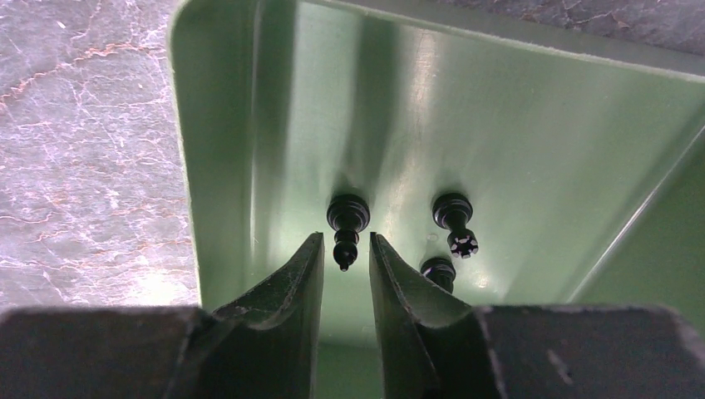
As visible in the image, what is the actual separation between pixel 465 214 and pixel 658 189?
8.4cm

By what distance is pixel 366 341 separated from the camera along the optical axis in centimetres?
22.2

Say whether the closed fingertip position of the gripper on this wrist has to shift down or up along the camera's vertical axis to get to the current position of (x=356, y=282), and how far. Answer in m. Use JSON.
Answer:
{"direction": "down", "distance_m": 0.026}

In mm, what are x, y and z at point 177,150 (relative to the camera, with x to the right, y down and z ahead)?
(-73, -21, 150)

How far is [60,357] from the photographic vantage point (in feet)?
0.103

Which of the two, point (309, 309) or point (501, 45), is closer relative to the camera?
point (309, 309)

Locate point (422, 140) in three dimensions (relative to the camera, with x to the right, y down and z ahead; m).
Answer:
(0.029, -0.024, 0.144)

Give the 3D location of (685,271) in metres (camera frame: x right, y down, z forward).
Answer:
(0.132, 0.028, 0.140)

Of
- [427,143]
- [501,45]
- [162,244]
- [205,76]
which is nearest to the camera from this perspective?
[205,76]

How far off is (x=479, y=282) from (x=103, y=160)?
18.9cm

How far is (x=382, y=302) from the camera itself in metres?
0.103

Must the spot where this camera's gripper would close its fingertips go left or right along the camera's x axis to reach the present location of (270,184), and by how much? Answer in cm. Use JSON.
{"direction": "left", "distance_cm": 3.3}

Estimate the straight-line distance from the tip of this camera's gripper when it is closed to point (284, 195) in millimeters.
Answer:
36

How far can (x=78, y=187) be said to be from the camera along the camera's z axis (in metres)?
0.162

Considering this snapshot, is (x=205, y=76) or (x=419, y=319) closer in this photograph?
(x=419, y=319)

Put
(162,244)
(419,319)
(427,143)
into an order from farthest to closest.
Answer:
(162,244) > (427,143) > (419,319)

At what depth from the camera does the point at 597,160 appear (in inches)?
5.84

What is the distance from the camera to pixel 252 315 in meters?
0.070

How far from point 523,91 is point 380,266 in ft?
0.280

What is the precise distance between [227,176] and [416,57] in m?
0.078

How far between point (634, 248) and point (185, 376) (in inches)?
7.67

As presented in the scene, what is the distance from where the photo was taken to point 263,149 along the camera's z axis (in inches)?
5.77

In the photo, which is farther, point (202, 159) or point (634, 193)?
point (634, 193)

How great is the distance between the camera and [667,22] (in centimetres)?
12.0

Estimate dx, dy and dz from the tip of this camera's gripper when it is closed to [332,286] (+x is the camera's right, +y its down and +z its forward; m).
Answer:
(-0.008, 0.029, 0.045)

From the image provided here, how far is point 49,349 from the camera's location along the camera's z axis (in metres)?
0.032
